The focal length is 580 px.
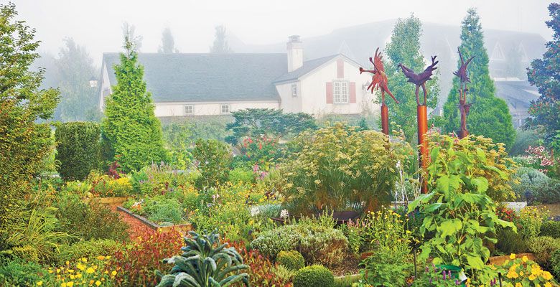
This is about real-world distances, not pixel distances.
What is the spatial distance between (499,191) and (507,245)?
26.5 inches

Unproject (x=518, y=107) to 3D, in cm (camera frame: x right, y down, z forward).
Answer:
(1343, -204, 3259)

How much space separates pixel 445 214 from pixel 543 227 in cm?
227

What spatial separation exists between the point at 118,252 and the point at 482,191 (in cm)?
337

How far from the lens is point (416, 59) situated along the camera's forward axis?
22891 millimetres

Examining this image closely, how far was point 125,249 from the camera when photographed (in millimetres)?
6133

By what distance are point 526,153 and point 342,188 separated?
47.4 ft

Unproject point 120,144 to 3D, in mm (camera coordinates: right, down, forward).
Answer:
(-4116, 28, 14930)

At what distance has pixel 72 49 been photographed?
4638 cm

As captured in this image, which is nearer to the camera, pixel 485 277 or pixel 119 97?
pixel 485 277

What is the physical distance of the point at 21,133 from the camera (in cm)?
626

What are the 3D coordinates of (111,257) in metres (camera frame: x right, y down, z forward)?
(-1.61, 1.10, 5.55)

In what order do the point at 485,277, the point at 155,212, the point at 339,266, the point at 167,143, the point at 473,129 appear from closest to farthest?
the point at 485,277
the point at 339,266
the point at 155,212
the point at 473,129
the point at 167,143

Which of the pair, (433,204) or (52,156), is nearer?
(433,204)

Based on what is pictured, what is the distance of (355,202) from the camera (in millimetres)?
7961

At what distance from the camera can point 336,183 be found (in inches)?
309

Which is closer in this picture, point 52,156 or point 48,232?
point 48,232

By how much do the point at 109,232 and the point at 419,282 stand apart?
4124 mm

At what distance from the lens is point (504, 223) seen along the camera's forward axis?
5.10 m

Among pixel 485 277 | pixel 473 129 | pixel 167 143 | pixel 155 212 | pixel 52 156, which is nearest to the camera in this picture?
pixel 485 277

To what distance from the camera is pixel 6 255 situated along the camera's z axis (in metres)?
6.11

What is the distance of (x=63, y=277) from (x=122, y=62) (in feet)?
34.3

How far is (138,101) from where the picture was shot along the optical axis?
15188mm
